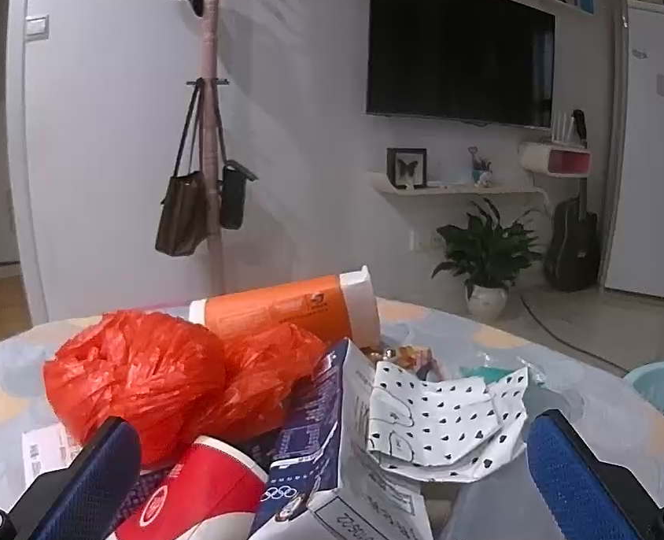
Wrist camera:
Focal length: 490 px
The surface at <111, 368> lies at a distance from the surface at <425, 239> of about 205 centimeters.
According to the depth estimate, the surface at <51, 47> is 133 centimeters from the camera.
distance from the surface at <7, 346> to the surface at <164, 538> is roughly 30 centimeters
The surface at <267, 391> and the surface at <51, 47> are 168 centimeters apart.
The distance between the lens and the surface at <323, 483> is 13 centimeters.
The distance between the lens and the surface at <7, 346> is 34 centimeters.
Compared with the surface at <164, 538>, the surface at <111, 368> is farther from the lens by 6 centimeters.
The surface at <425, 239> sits 217 centimeters from the camera.
